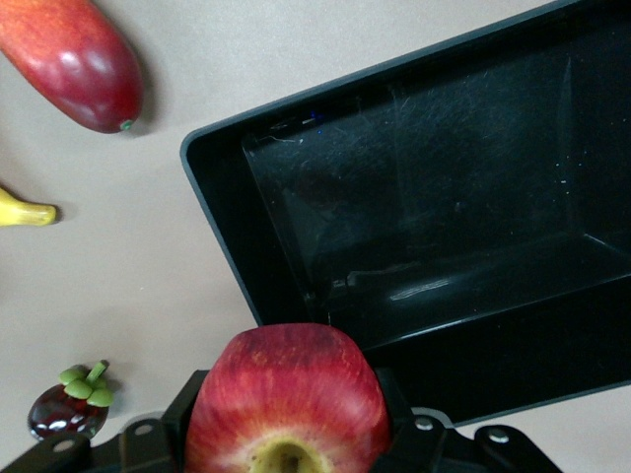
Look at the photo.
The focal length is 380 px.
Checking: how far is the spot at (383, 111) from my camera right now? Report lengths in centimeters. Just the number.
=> 28.5
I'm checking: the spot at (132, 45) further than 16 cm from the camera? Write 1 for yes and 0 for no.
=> 1
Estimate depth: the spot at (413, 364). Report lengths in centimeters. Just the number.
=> 32.2
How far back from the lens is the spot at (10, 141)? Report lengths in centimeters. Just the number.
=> 29.4
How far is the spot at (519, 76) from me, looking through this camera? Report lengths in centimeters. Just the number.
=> 27.6
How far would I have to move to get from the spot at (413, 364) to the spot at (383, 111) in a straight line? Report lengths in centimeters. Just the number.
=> 20.6
